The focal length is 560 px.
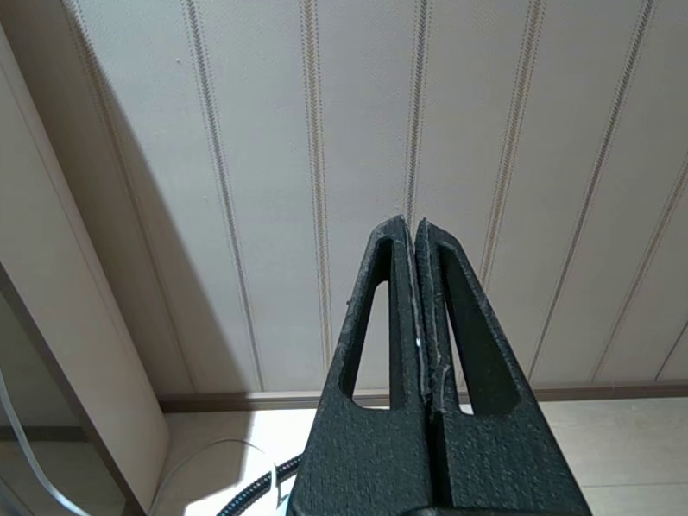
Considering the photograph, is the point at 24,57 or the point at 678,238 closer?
the point at 24,57

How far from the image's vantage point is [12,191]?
533mm

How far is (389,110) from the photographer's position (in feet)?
1.846

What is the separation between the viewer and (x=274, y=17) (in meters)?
0.503

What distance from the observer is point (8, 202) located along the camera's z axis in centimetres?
52.8

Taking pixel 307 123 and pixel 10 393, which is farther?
pixel 10 393

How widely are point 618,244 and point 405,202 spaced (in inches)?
10.97

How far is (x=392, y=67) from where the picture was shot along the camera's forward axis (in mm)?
531

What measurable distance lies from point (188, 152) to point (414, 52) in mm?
260

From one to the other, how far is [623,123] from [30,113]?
1.971 feet

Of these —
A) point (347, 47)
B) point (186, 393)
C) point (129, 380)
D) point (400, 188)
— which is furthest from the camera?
point (186, 393)

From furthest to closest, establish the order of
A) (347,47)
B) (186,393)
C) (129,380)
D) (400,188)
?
(186,393), (129,380), (400,188), (347,47)

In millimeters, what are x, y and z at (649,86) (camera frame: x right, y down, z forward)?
(304, -170, 538)

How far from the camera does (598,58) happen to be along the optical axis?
0.520m

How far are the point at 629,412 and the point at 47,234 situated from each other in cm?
87.4

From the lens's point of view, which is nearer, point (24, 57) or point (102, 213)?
point (24, 57)

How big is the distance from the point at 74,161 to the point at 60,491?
0.526 metres

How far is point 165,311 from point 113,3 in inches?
16.19

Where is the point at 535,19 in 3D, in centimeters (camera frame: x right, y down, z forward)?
(17.5, -21.7, 49.7)

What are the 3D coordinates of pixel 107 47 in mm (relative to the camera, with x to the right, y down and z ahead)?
(-220, -197, 525)

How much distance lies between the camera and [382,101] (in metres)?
0.555

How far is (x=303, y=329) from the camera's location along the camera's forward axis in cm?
79.7

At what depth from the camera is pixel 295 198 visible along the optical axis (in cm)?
64.0
